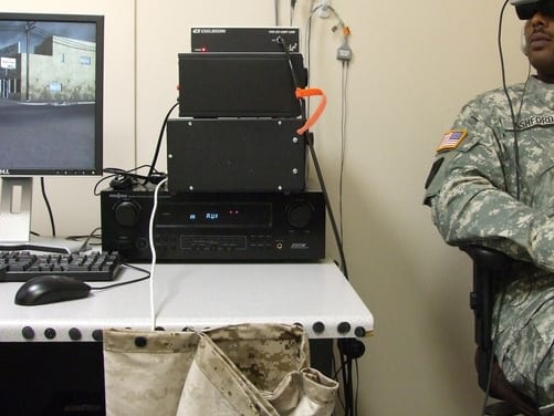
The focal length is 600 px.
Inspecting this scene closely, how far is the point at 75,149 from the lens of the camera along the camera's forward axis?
1.30 m

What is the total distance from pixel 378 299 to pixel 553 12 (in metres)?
0.89

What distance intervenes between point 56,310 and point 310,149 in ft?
2.35

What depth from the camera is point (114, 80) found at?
1.68 metres

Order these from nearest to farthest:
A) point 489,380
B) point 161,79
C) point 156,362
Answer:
point 156,362 < point 489,380 < point 161,79

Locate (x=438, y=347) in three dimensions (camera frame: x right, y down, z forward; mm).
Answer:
(490, 424, 1775)

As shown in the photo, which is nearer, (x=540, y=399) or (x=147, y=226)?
(x=540, y=399)

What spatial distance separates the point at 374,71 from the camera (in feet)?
5.63

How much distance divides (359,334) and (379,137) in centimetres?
98

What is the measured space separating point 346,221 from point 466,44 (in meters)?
0.62

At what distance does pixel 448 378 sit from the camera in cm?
178

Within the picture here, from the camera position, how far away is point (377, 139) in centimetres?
173

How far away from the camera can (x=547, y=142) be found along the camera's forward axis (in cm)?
133

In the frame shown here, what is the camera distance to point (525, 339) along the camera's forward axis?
1119 millimetres

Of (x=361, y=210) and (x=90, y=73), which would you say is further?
(x=361, y=210)

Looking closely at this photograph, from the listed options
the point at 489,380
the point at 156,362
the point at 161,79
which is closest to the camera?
the point at 156,362

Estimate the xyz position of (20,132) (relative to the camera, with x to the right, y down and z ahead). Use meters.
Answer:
(-0.54, -0.16, 1.30)

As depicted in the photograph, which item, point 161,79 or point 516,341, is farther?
point 161,79

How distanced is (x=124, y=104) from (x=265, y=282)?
2.73 feet

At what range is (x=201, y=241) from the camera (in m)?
1.26

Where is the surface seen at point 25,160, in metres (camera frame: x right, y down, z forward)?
(-0.53, -0.10, 1.30)

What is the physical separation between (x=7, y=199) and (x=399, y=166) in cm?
104

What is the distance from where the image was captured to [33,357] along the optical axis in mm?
1627
